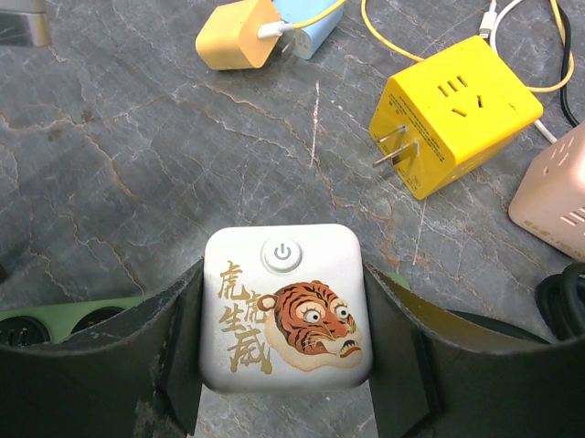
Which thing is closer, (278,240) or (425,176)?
(278,240)

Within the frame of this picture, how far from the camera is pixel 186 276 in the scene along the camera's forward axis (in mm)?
123

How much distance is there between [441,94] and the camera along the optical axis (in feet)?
0.600

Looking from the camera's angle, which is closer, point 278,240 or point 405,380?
point 405,380

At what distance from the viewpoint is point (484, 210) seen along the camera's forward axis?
22.8 centimetres

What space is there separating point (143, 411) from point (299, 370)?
5.0 centimetres

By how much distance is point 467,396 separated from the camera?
0.060 m

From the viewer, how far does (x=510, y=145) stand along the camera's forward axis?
0.243 m

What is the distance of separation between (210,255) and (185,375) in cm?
4.1

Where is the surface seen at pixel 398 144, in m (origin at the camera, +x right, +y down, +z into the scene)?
(0.064, -0.045, 0.215)

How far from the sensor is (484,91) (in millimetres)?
184

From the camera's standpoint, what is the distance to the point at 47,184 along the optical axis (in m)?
0.231

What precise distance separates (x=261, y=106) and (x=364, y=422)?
0.678 feet

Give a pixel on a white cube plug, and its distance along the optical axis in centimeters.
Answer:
[286, 306], 12.2 centimeters

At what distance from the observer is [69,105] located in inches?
9.75

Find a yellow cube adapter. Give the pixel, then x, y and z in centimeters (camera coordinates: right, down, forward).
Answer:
(454, 114), at (8.3, -5.3, 18.0)

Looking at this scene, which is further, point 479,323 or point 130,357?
point 479,323

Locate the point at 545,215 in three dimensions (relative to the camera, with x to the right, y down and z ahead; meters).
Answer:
(0.142, -0.002, 0.198)
